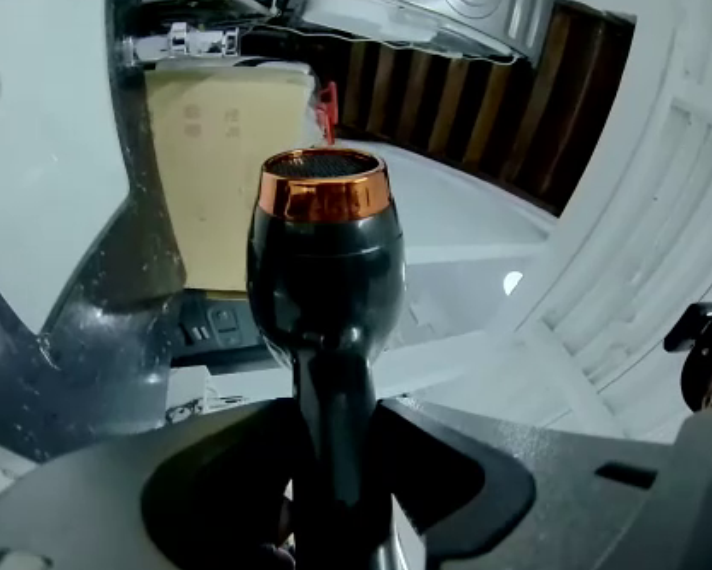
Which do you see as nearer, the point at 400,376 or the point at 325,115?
the point at 325,115

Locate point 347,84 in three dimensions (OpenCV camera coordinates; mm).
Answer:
(-55, -1746, 1896)

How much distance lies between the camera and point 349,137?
232.2 cm

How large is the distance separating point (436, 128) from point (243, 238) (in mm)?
1765

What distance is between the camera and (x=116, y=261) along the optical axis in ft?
0.88

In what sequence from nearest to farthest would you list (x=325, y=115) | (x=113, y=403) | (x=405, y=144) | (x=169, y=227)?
(x=113, y=403) < (x=169, y=227) < (x=325, y=115) < (x=405, y=144)

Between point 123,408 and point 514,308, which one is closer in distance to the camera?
point 123,408

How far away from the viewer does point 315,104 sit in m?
0.64

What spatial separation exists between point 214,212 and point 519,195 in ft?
6.22

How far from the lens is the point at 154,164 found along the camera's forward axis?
1.253 feet

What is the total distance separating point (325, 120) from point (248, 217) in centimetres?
39.4

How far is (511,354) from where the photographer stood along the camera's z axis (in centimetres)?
199.8

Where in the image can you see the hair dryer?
(326, 244)

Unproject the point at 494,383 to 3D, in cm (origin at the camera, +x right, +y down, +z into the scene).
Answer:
(128.4, 91.0, 217.1)

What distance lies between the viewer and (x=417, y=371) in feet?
5.44

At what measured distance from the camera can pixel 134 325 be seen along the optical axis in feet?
0.99

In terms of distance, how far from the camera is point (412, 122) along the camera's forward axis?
1832 millimetres

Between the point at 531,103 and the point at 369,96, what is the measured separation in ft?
4.31
